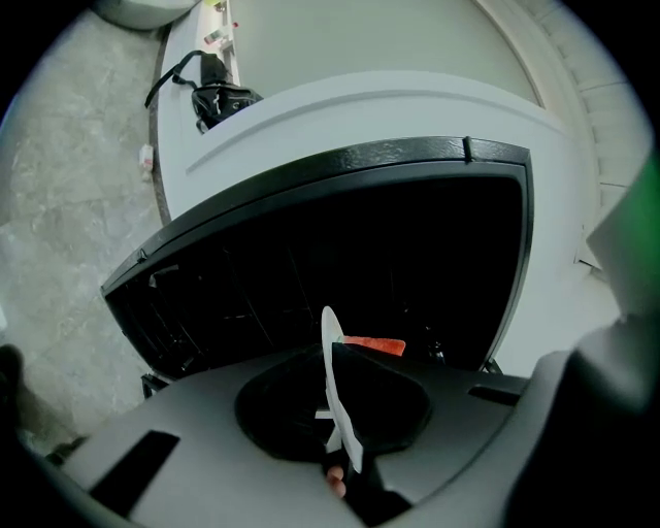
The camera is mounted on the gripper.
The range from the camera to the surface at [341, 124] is 38.3 cm.
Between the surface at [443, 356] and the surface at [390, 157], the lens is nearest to the surface at [390, 157].
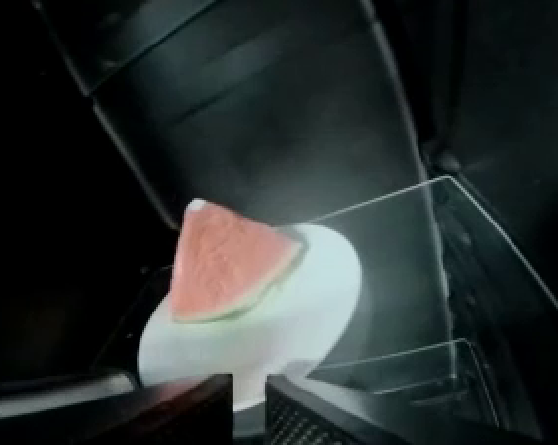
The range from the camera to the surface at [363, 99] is 24.3 cm.
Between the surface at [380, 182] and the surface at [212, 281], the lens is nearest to the surface at [212, 281].
